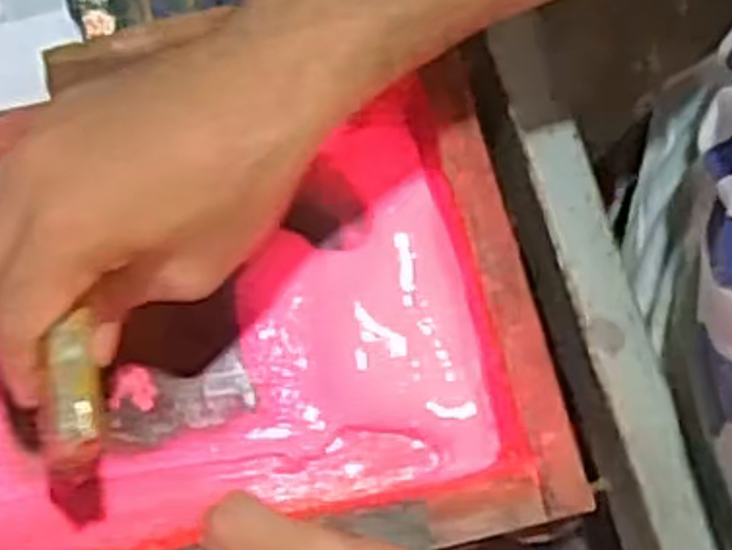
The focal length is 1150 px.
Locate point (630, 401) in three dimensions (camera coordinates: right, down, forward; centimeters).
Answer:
(11.2, 5.3, 49.0)

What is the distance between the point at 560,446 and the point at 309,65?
171 mm

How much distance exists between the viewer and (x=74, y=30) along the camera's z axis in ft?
1.689

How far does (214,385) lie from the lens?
1.549 ft

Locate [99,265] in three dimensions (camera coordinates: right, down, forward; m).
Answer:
(-0.086, -0.003, 0.373)

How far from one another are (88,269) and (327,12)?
114 mm

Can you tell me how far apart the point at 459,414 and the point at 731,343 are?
0.375 ft

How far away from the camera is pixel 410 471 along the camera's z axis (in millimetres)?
466

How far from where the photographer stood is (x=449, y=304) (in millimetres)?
478

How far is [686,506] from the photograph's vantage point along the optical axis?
0.476 meters

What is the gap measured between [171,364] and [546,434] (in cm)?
15.4

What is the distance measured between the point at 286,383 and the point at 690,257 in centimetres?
18.0

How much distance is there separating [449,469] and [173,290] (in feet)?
0.455

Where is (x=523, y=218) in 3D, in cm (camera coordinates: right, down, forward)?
(6.3, -2.3, 46.4)

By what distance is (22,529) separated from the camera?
453 mm

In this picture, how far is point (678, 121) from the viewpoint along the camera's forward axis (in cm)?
55.4

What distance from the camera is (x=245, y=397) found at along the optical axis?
18.55 inches

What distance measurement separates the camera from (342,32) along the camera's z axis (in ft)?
1.224
